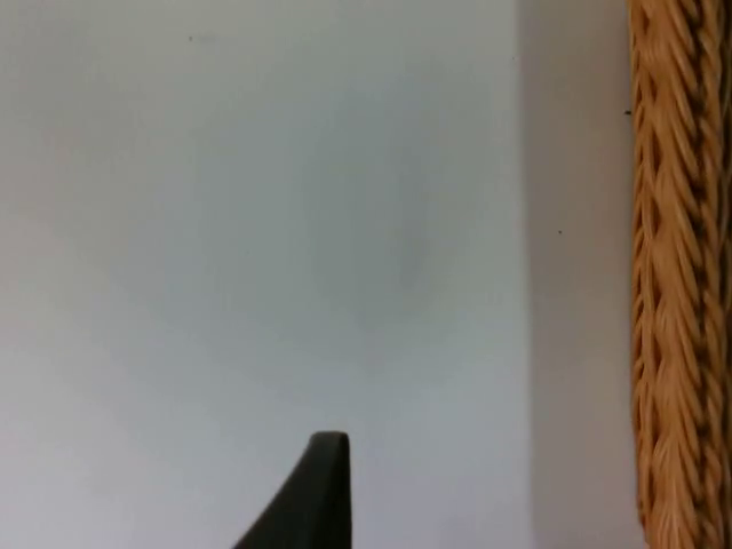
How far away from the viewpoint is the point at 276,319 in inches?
10.22

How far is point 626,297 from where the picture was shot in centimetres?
28.3

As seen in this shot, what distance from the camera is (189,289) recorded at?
255 millimetres

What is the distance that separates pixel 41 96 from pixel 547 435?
226 mm

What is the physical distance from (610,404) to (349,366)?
0.357ft

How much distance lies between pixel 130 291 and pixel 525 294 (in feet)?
0.49

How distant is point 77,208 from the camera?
24.7 centimetres

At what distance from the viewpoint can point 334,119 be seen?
259 millimetres

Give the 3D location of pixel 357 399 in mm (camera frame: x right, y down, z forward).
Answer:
(-5, 43, 268)

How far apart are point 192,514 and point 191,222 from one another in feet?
0.35

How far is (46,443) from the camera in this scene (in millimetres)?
250

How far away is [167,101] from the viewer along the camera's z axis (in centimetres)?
25.0

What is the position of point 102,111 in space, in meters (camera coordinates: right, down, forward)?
(-0.093, -0.061, 0.246)

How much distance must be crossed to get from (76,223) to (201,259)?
0.04 meters

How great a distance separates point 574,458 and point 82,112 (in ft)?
0.75

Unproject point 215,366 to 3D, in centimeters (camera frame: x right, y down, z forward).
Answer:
(-5.7, 2.9, 25.8)

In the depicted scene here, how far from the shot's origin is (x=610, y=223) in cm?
27.9

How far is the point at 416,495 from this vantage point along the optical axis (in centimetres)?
27.6
